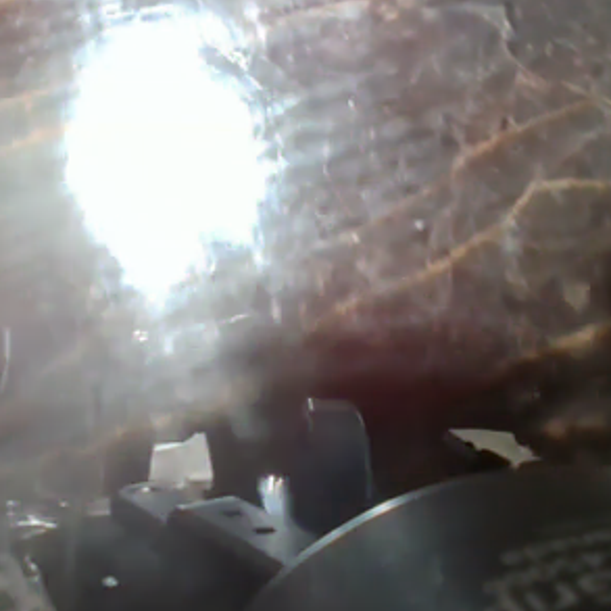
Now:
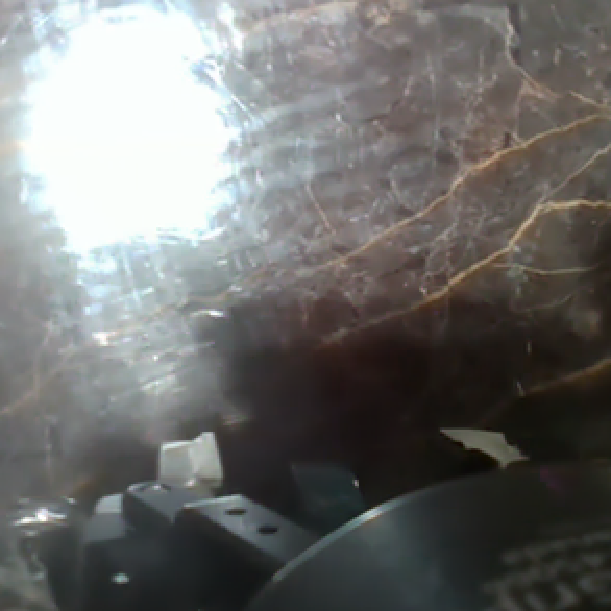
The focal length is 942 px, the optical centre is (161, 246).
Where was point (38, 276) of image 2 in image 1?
[83, 246]
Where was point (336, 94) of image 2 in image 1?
[350, 82]
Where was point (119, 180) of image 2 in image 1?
[155, 160]
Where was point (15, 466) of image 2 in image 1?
[60, 414]
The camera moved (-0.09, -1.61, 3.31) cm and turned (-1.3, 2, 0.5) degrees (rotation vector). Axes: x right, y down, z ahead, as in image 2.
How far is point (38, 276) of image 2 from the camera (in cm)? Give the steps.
Same point in image 1: (83, 246)
Lens distortion: small
Without the rotation = (83, 246) rotated by (1.3, -2, -0.5) degrees = (50, 225)
Disparity in y = 225 - 276 = -51 px
Pixels from centre = 225 - 246 = -21 px
Depth = (focal length * move down - pixels from centre * move ahead) / disparity = (942 * (-1.61) - (-21) * 3.31) / (-51) = (-1516.62 - (-69.51)) / (-51) = -1447.11 / (-51) = 28.4 cm
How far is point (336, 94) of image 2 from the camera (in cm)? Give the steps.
Same point in image 1: (350, 82)
Lens distortion: small
Without the rotation = (350, 82) rotated by (1.3, -2, -0.5) degrees = (315, 60)
Disparity in y = 60 - 94 = -34 px
Pixels from centre = 60 - 246 = -186 px
Depth = (focal length * move down - pixels from centre * move ahead) / disparity = (942 * (-1.61) - (-186) * 3.31) / (-34) = (-1516.62 - (-615.66)) / (-34) = -900.96 / (-34) = 26.5 cm
